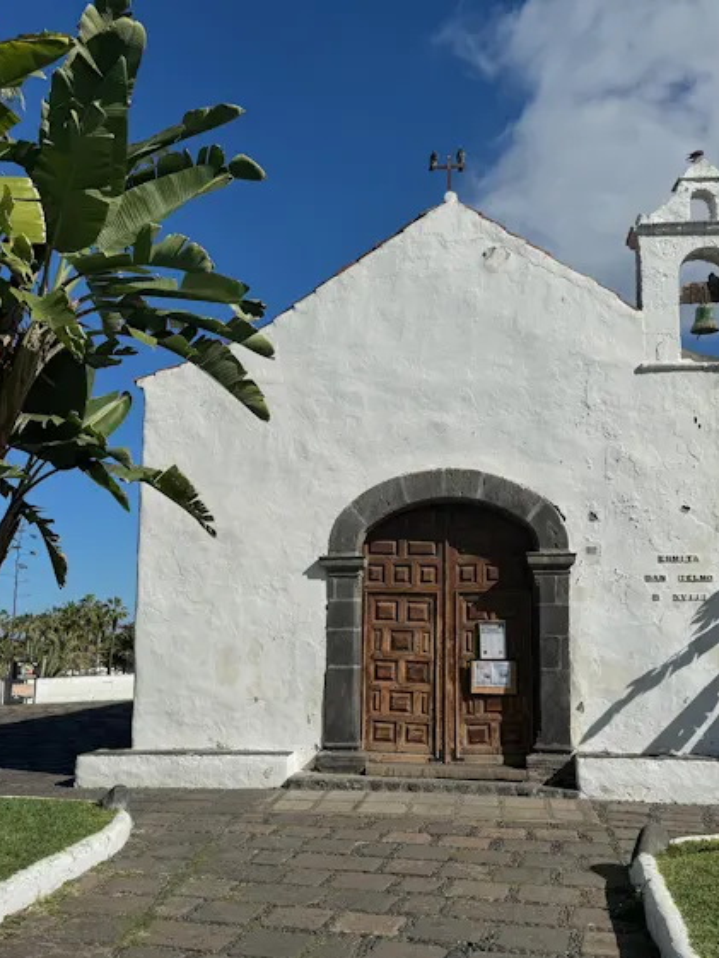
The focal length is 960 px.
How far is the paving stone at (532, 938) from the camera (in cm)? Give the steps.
Edges: (494, 937), (570, 942)
Actual span ≈ 37.8 cm
Apparent span = sqrt((570 - 494)^2 + (942 - 937)^2) = 76 px
Depth = focal length * actual span / apparent span = 960 * 37.8 / 76 = 477.5 cm
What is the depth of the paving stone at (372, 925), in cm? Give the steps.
Edges: (334, 921), (402, 928)
Actual span ≈ 35.0 cm
Apparent span = sqrt((402 - 334)^2 + (928 - 921)^2) = 68 px
Depth = focal length * actual span / apparent span = 960 * 35.0 / 68 = 494.1 cm
